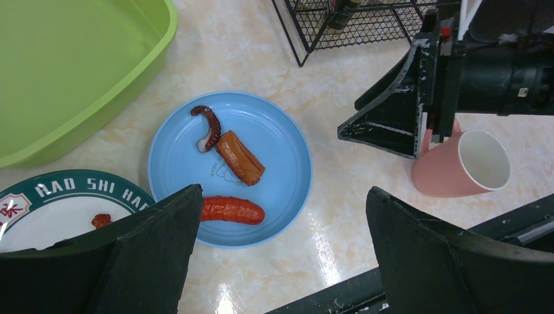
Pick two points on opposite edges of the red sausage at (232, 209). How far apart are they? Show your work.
Physical size ≈ 2.7 cm
Opposite edges: (232, 221), (234, 197)
Apparent size = √((234 − 232)² + (221 − 197)²) = 24 px
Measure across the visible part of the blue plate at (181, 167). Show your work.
Physical size ≈ 19.9 cm
Opposite edges: (174, 112), (291, 224)
Apparent size = √((291 − 174)² + (224 − 112)²) = 162 px
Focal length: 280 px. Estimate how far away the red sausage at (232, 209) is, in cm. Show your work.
Distance from the camera = focal length × physical size / apparent size = 280 × 2.7 / 24 = 31.5 cm
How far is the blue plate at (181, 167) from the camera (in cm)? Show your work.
Distance from the camera = focal length × physical size / apparent size = 280 × 19.9 / 162 = 34.4 cm
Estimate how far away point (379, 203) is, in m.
0.128
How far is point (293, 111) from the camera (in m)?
0.420
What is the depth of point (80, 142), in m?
0.315
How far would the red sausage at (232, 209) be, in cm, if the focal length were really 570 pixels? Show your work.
Distance from the camera = focal length × physical size / apparent size = 570 × 2.7 / 24 = 64.1 cm
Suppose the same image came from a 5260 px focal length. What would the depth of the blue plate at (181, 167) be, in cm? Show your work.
Distance from the camera = focal length × physical size / apparent size = 5260 × 19.9 / 162 = 646.1 cm
